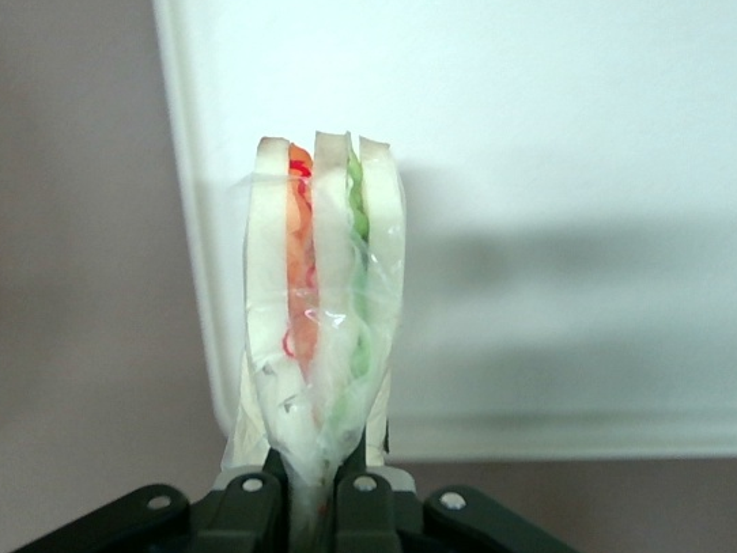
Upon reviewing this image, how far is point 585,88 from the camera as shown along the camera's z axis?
0.236 metres

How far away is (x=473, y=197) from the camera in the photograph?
0.251 meters

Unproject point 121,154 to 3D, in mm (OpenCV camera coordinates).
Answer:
(-125, -62, 264)

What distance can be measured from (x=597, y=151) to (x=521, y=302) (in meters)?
0.078

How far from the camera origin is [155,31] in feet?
0.820

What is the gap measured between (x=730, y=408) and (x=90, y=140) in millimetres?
349

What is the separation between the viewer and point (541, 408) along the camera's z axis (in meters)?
0.272

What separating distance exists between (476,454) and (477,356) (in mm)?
55

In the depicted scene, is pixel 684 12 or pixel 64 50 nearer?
pixel 684 12

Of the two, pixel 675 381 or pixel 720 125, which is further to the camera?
pixel 675 381

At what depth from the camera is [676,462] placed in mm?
274

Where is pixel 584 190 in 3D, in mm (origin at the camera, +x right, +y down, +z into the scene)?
(100, -40, 246)

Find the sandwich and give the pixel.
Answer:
[322,294]

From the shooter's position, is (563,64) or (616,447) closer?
(563,64)

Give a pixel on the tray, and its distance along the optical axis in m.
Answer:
(578,105), 0.237 m

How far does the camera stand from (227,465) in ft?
0.487

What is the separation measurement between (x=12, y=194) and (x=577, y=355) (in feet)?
0.993

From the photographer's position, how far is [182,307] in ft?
0.920

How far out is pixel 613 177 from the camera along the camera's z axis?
0.797ft
